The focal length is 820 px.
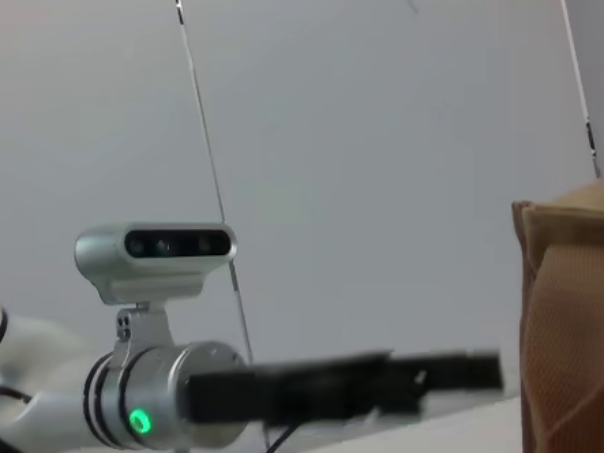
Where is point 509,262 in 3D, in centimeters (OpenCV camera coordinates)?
(22.1, 3.8, 90.0)

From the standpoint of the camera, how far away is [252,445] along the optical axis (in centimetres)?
84.5

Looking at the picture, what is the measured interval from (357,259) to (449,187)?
0.414ft

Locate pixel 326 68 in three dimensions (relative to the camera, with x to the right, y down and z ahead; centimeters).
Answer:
(2.6, -16.6, 86.4)

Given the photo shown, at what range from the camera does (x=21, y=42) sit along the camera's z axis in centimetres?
81.2

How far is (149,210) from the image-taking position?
82.7 centimetres

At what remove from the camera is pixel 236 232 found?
842mm

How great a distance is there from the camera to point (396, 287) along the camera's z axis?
34.45 inches

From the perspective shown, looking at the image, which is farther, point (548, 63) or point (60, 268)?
point (548, 63)

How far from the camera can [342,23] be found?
86.9 centimetres

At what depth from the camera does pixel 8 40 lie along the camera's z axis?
0.810 m

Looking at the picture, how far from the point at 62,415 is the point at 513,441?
0.426m

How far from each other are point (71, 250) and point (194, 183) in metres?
0.139

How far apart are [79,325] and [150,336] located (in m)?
0.342

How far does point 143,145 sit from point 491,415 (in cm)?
44.0

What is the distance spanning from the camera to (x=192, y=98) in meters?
0.839

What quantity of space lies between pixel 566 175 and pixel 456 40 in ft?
0.622

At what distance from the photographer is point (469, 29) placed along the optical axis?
89.4 centimetres

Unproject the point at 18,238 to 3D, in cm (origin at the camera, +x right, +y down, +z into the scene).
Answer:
(-27.9, 1.1, 80.4)
